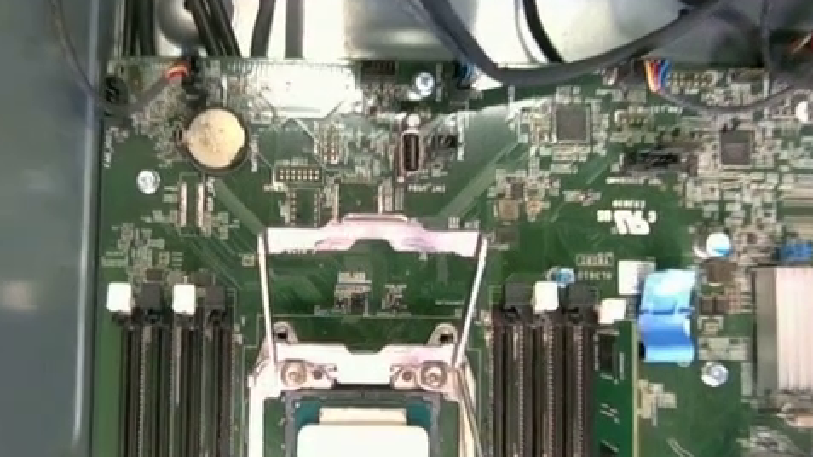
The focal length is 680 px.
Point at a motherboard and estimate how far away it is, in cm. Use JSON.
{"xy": [570, 318], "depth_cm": 22.0}
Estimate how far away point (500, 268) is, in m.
0.231
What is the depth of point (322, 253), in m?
0.230
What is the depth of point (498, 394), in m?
0.226
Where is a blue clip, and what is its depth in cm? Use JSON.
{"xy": [665, 323], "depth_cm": 22.8}
